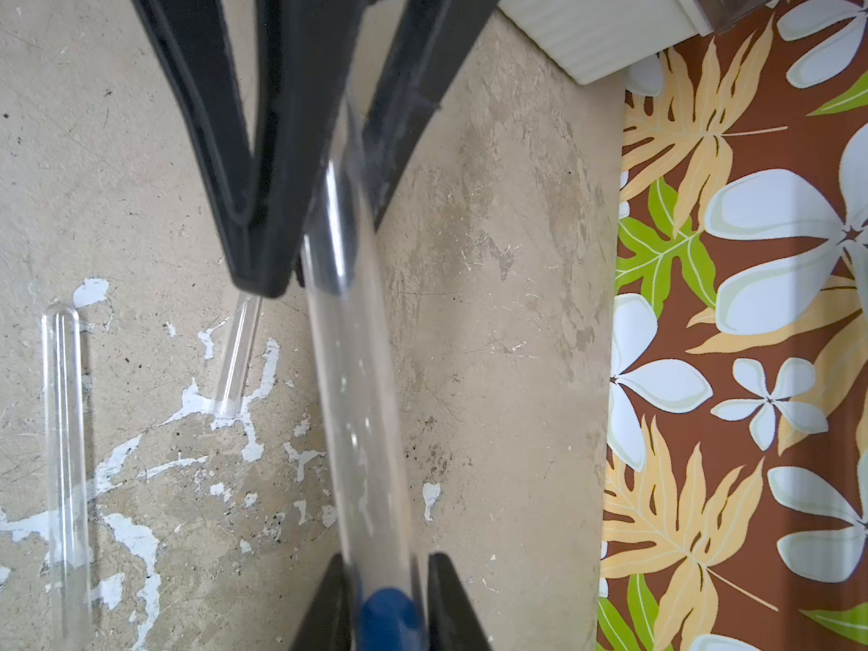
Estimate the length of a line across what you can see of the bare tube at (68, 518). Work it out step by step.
Real size ≈ 15.6 cm
Opposite edges: (60, 303), (74, 649)
Size in the image = √((74 − 60)² + (649 − 303)²) = 346 px
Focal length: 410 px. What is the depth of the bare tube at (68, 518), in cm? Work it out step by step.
Distance = focal length × real size / size in the image = 410 × 15.6 / 346 = 18.5 cm
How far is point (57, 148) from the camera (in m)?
0.197
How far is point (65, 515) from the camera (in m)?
0.195
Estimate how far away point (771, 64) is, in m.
0.496
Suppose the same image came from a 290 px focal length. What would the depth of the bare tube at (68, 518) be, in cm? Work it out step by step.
Distance = focal length × real size / size in the image = 290 × 15.6 / 346 = 13.1 cm
